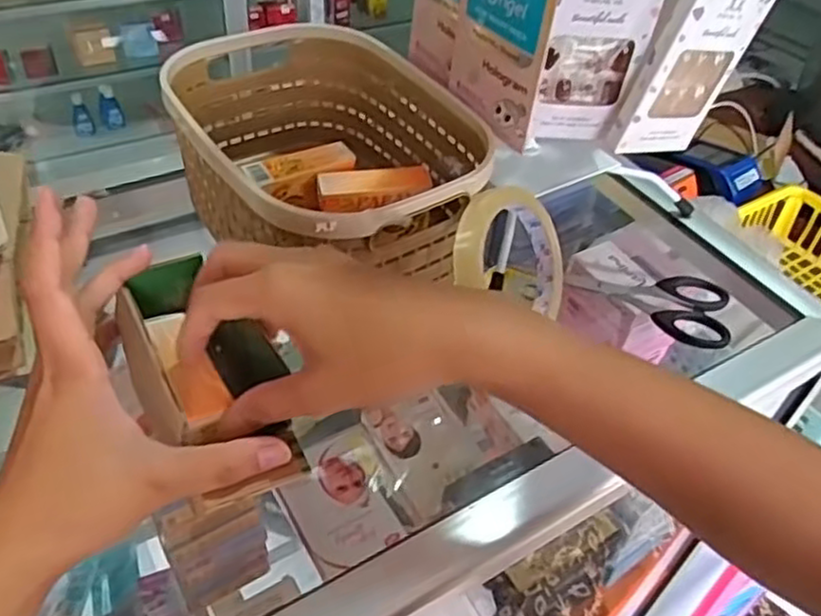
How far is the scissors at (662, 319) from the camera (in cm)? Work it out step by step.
Opposite edges: (602, 294), (726, 347)
Physical size across the view ≈ 9.2 cm
Apparent size = √((726 − 602)² + (347 − 294)²) = 135 px
Focal length ≈ 720 px
Distance from the camera = focal length × physical size / apparent size = 720 × 9.2 / 135 = 49.1 cm
